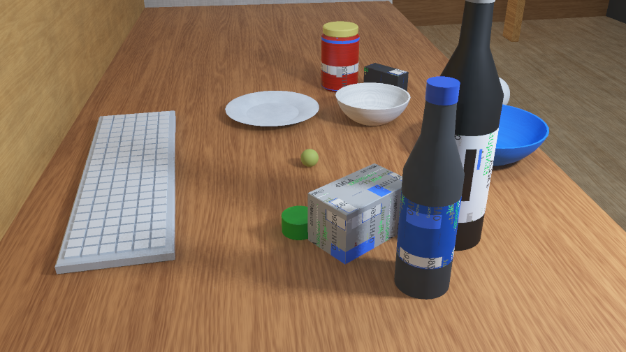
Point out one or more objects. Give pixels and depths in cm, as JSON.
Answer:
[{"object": "ball", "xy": [309, 158], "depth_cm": 86.7}, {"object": "bowl", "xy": [372, 100], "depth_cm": 107.6}, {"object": "plate", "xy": [272, 108], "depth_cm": 107.7}, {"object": "keyboard", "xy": [124, 196], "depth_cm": 78.2}]

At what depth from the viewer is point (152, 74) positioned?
4.133ft

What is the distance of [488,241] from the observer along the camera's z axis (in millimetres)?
713

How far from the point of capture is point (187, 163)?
89.6cm

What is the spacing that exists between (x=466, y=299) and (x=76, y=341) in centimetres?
39.6

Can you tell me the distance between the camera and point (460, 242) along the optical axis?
2.264ft

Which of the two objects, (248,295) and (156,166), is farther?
(156,166)

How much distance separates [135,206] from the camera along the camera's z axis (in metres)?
0.754

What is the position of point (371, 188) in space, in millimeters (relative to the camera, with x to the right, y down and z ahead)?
(69, 15, 690)

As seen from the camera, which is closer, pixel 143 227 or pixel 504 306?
pixel 504 306

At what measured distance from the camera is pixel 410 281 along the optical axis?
616mm

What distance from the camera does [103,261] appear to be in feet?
2.169

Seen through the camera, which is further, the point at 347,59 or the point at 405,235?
the point at 347,59

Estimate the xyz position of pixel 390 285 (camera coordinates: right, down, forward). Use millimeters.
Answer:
(84, 120, 641)

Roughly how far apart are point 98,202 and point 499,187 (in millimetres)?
548

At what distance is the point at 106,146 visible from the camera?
3.008 feet

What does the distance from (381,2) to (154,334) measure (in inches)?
59.77

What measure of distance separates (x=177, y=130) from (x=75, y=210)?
287 mm
